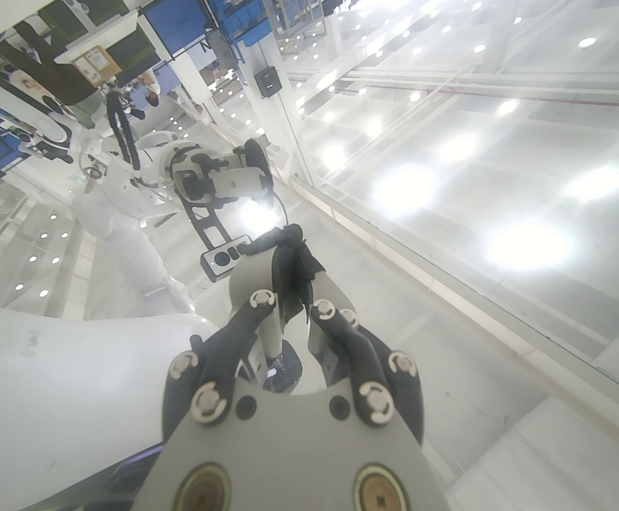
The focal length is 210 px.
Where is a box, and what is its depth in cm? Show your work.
Position in the image: (95, 64)
Endpoints: (84, 76), (109, 56)
Apparent span = sqrt((109 - 84)^2 + (76 - 56)^2) = 32 px
Physical span: about 23.6 cm
Depth = focal length * physical span / apparent span = 210 * 23.6 / 32 = 154.9 cm
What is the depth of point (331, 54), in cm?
523.9
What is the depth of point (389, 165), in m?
4.958
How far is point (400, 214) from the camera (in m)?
4.474
